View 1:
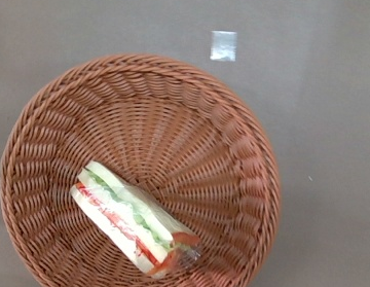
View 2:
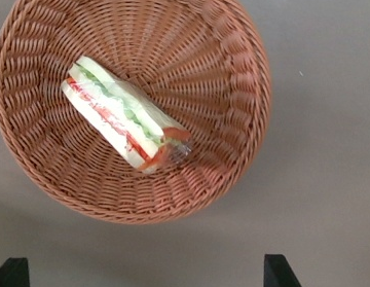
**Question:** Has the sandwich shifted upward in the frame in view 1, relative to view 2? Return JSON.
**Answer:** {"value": "no"}

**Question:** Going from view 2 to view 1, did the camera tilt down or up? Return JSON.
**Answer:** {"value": "up"}

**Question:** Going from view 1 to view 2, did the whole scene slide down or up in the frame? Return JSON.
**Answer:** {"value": "up"}

